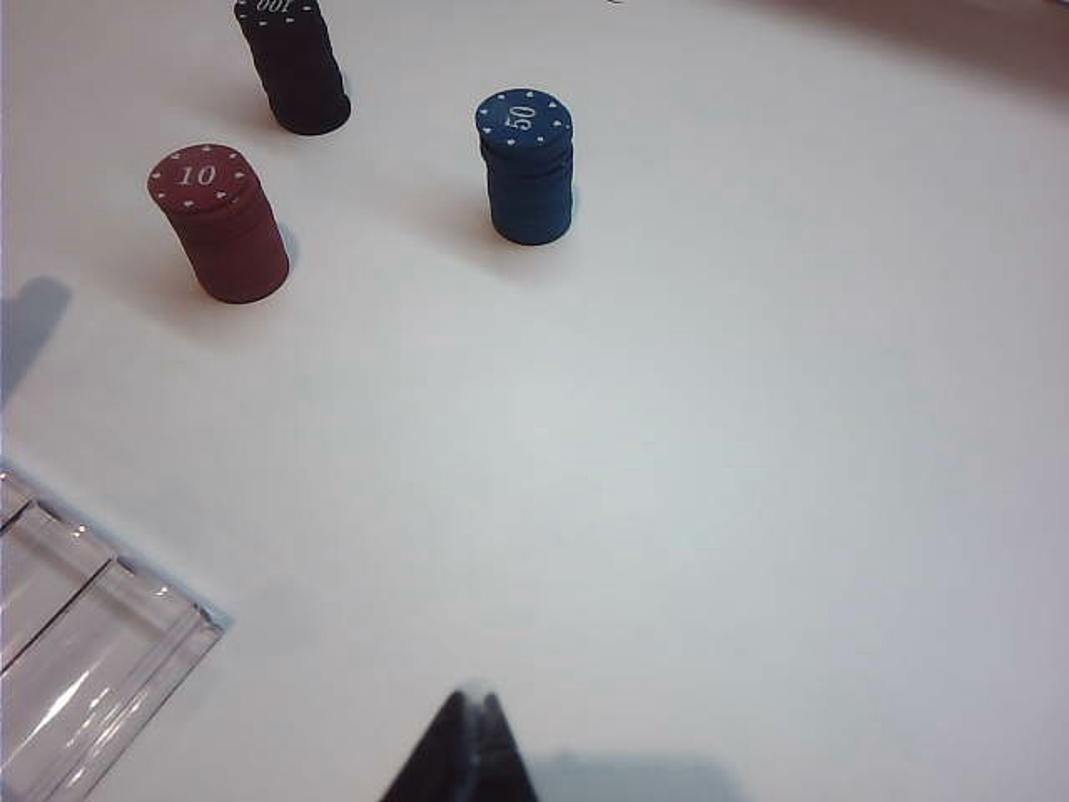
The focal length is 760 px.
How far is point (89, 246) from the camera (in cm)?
35.4
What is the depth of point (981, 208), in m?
0.376
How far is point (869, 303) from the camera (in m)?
0.341
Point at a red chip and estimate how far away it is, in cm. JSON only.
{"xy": [206, 187], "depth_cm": 30.0}
